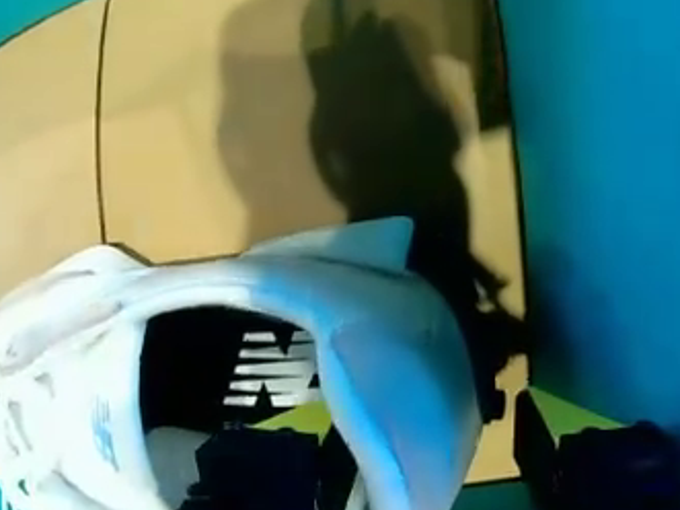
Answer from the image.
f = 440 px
[INFO] the point at column 678, row 175/the point at column 391, row 151 farther from lens: the point at column 391, row 151
[INFO] point-to-point distance the point at column 99, row 118–the point at column 247, row 268: 16.4 cm
[INFO] camera depth of the point at column 99, row 118: 20.4 cm
[INFO] straight-line distance the point at column 539, row 77 to the point at column 678, row 175: 8.4 cm
